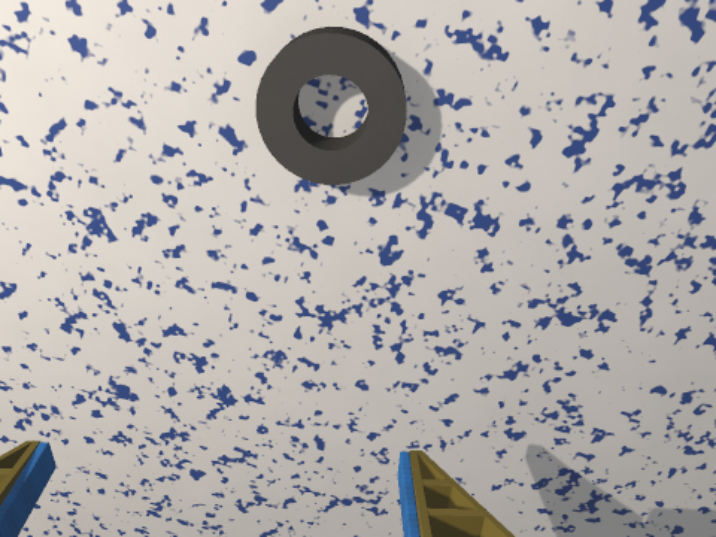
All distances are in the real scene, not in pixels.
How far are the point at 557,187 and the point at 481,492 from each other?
0.217 meters

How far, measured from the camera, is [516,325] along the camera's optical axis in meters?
0.315

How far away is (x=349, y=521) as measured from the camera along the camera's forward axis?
0.404 m

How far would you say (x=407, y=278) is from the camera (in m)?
0.302

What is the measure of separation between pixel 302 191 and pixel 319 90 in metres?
0.050

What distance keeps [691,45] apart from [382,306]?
0.182m

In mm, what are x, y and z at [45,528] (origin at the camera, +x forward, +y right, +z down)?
(423, -236, 197)

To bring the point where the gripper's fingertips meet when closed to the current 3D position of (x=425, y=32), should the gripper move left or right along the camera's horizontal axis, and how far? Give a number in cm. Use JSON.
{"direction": "right", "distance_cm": 5.9}

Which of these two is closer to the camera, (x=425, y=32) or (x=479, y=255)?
(x=425, y=32)

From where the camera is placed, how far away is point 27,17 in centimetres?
24.3

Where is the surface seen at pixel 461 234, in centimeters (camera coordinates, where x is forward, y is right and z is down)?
(28.8, 5.2, -1.7)

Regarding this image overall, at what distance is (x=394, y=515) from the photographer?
398mm

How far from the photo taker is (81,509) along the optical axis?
410mm

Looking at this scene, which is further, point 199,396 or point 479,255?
point 199,396

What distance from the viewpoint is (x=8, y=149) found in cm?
27.3

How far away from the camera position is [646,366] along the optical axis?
32.5 cm

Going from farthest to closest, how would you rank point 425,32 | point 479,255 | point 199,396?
point 199,396, point 479,255, point 425,32

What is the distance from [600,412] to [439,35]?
236mm

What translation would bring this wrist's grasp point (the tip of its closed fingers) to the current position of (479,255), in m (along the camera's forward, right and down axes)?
(0.161, 0.093, -0.051)

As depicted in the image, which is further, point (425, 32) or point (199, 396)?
point (199, 396)

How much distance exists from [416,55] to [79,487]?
1.194 feet

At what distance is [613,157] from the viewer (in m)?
0.266

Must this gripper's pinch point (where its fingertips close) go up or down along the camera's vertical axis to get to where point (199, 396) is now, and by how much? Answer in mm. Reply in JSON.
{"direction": "down", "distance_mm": 34}

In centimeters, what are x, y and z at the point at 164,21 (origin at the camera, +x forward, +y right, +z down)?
(24.2, -8.3, -10.6)

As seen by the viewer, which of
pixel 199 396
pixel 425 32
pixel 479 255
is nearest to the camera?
pixel 425 32

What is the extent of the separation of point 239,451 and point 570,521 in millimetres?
229
